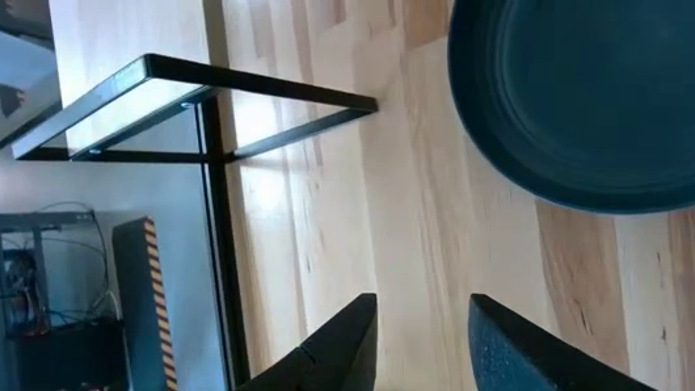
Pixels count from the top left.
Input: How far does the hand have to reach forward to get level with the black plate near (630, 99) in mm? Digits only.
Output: 147
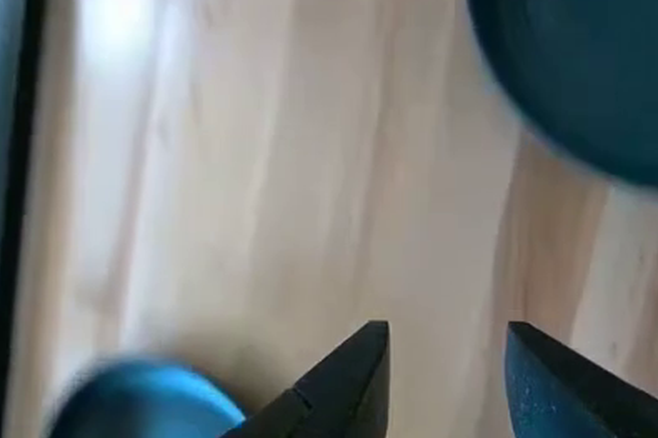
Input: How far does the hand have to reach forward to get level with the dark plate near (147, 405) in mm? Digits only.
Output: 186
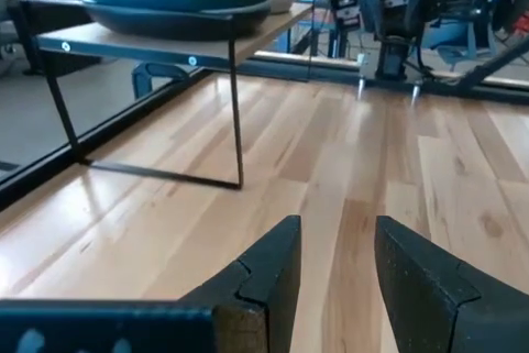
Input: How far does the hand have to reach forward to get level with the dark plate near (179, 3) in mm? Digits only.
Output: 244
